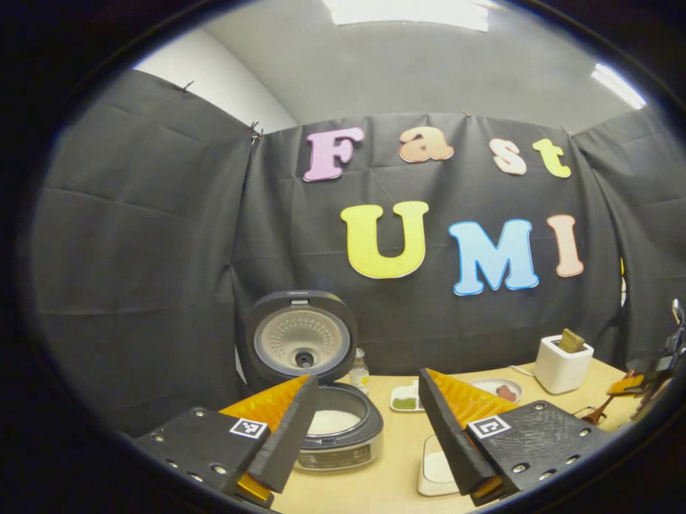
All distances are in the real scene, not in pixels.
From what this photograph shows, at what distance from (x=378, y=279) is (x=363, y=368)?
386 millimetres

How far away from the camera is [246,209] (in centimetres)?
107.3

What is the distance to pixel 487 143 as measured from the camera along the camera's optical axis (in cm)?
79.3

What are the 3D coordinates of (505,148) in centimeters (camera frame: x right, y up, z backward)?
(74.6, 59.7, -76.0)

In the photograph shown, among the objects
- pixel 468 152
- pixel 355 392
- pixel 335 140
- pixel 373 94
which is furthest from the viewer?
pixel 373 94

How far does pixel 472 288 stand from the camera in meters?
0.755

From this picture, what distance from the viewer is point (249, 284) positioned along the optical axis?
3.267 ft

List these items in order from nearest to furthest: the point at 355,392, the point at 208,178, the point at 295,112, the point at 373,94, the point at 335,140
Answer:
1. the point at 355,392
2. the point at 208,178
3. the point at 335,140
4. the point at 373,94
5. the point at 295,112

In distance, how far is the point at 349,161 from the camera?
100.6cm

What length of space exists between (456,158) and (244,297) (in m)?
1.212

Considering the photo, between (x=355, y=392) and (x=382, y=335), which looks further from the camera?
(x=382, y=335)

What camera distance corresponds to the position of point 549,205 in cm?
66.8

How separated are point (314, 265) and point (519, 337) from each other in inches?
36.70

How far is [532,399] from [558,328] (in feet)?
1.608

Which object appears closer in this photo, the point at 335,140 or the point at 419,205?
the point at 419,205

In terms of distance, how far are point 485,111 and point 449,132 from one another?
192.1cm

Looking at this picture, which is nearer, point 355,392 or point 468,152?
point 355,392

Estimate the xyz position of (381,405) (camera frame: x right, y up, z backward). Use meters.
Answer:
(0.107, -0.534, -0.574)

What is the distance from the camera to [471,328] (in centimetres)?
73.9

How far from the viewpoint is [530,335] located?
64.8cm

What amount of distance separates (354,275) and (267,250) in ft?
1.384

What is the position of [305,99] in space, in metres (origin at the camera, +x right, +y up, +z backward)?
(-0.558, 2.271, -2.232)

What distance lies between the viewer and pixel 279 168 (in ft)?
3.625
